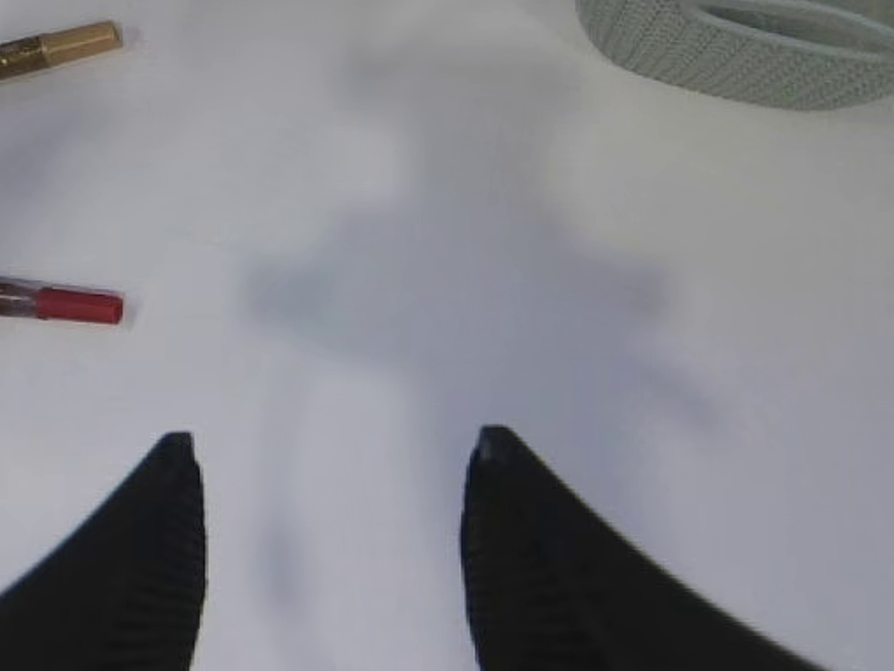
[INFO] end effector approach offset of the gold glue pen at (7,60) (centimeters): 29.0
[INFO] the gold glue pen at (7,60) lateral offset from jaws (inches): left by 5.3
